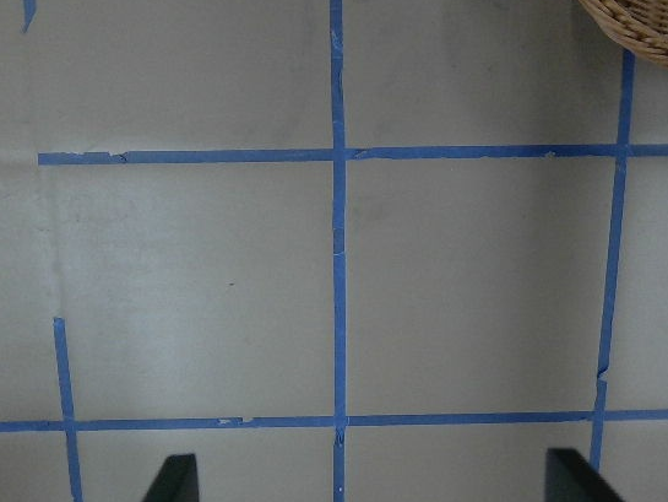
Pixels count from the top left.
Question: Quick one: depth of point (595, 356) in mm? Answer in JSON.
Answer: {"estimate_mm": 510}

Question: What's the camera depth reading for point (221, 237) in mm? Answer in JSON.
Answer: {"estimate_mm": 479}

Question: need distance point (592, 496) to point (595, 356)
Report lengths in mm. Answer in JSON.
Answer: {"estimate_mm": 431}

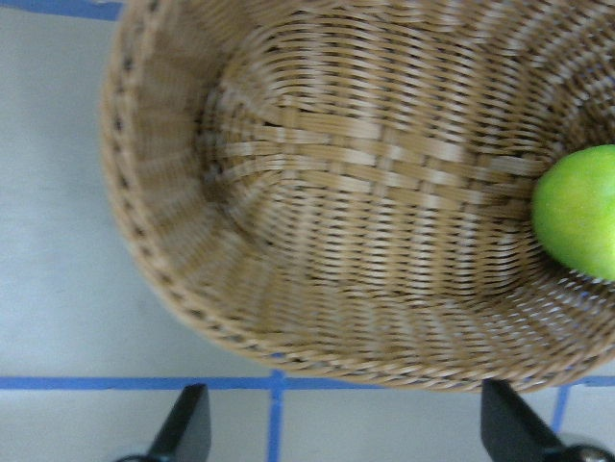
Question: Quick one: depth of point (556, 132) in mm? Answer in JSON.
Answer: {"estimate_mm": 298}

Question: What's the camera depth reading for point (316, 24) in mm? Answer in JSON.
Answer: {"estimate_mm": 256}

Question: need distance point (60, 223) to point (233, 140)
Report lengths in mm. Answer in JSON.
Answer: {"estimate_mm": 117}

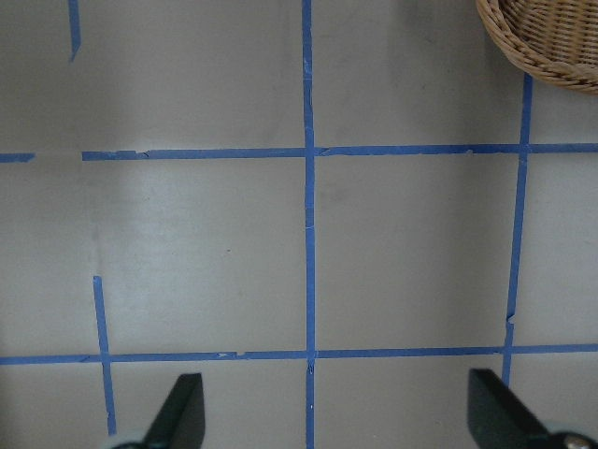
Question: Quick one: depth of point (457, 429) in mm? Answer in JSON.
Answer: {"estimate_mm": 539}

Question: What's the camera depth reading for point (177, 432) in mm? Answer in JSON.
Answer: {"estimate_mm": 116}

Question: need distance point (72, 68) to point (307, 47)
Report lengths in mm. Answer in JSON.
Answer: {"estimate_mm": 248}

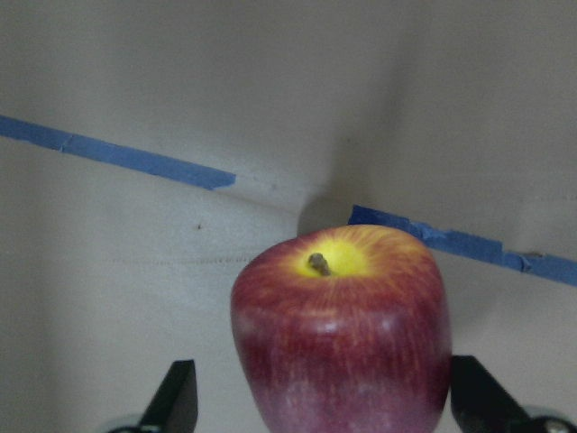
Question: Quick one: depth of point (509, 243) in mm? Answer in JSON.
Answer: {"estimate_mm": 159}

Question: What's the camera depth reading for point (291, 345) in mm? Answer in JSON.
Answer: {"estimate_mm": 119}

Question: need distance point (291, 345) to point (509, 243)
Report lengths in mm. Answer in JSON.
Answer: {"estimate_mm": 96}

